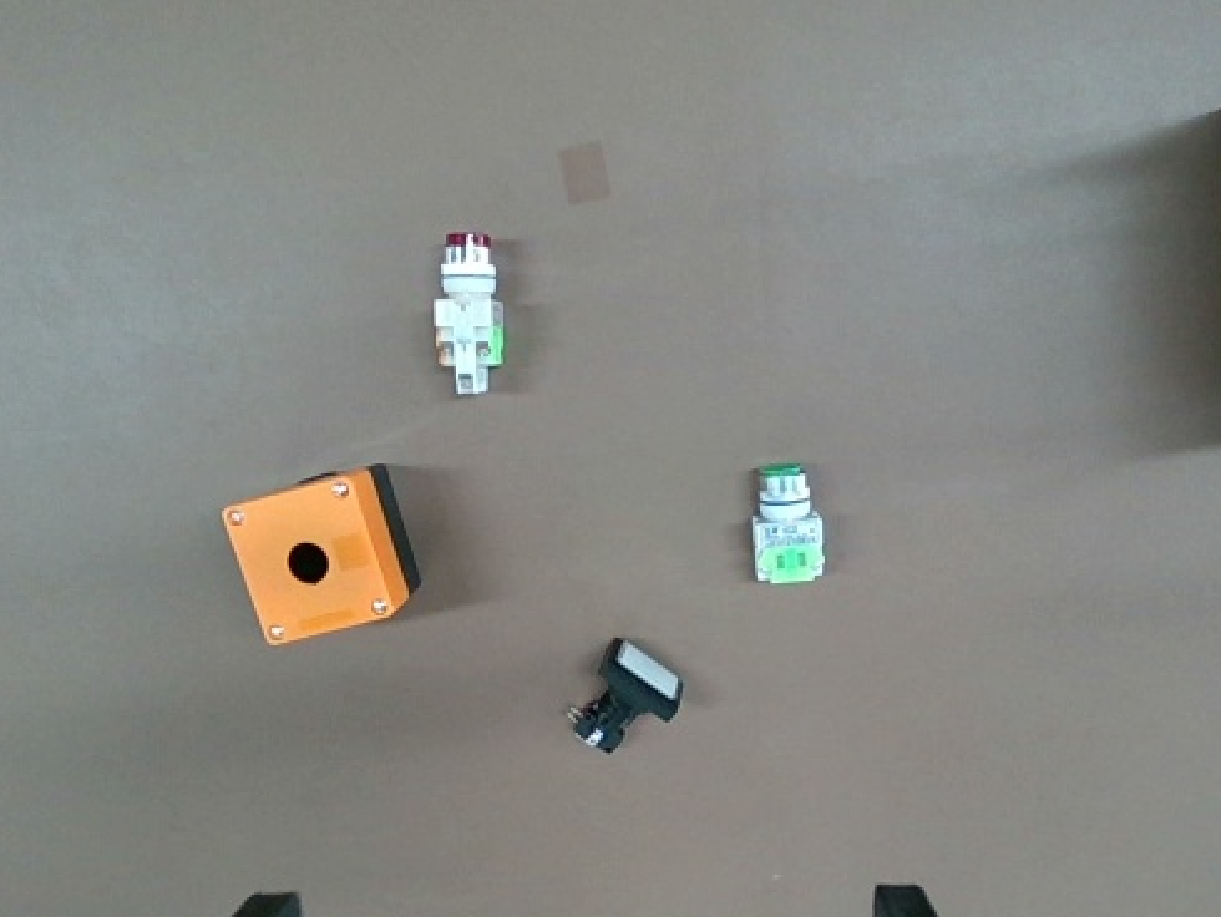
If y coordinates were measured upward from the bottom edge of the photo, which of the green-capped switch at (786, 524) or the red button at (467, 312) would have the larger y?
The red button.
If a robot that mixes up left and right were told to grab the one on the left in this view, which of the green-capped switch at (786, 524) or the red button at (467, 312) would it grab?
The green-capped switch.
Which way in the image would the red button at (467, 312) need to slide to cover the green-capped switch at (786, 524), right or left?
Right.
Reading the picture upward from its lower edge, which comes last, the green-capped switch at (786, 524) or the red button at (467, 312)?
The red button.
